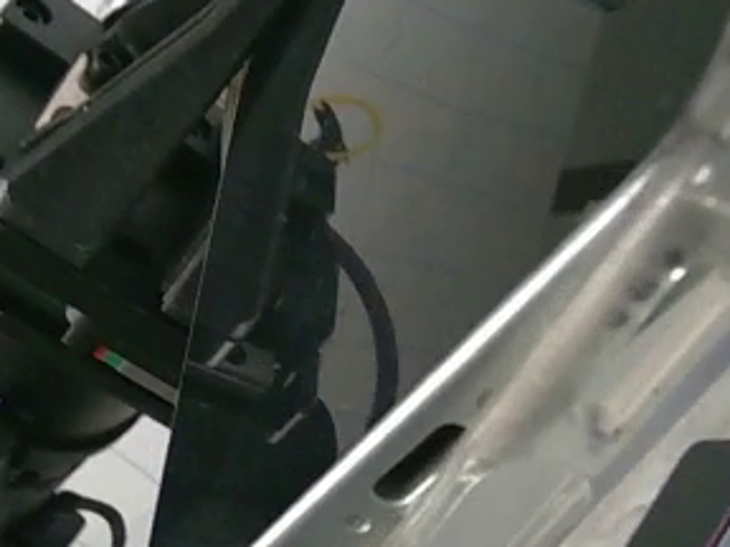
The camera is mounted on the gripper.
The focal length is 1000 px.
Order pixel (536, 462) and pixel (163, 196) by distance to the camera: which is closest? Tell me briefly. In the comparison between pixel (536, 462) and pixel (163, 196), the closer to the camera is pixel (536, 462).
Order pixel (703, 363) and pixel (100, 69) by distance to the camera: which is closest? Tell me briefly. In the comparison between pixel (703, 363) and pixel (100, 69), the closer to the camera is pixel (703, 363).
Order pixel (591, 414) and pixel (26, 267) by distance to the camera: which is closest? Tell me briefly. In the comparison between pixel (591, 414) and pixel (26, 267), the closer to the camera is pixel (591, 414).
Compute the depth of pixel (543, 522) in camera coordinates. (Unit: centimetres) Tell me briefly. The estimated depth of pixel (543, 522) from the camera is 7.0 centimeters.
